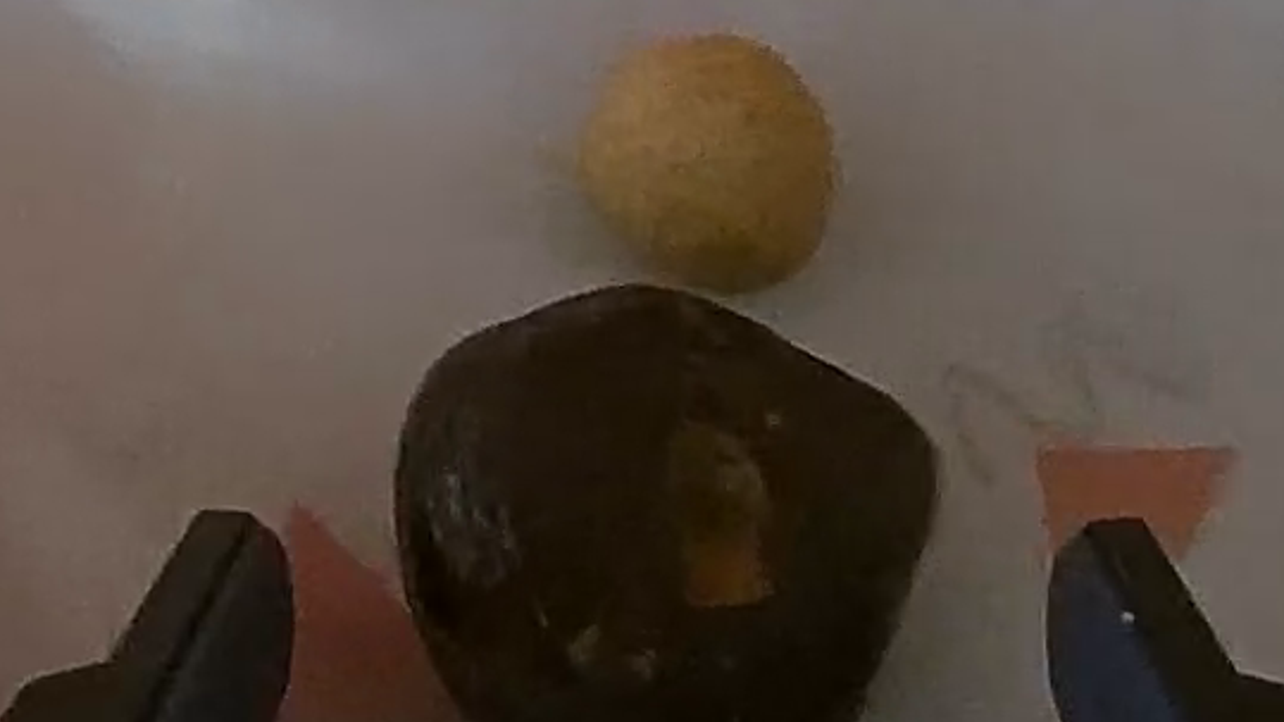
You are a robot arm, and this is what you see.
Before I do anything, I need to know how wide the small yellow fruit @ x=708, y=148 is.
2.9 centimeters
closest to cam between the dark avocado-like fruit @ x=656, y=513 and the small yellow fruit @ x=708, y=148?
the dark avocado-like fruit
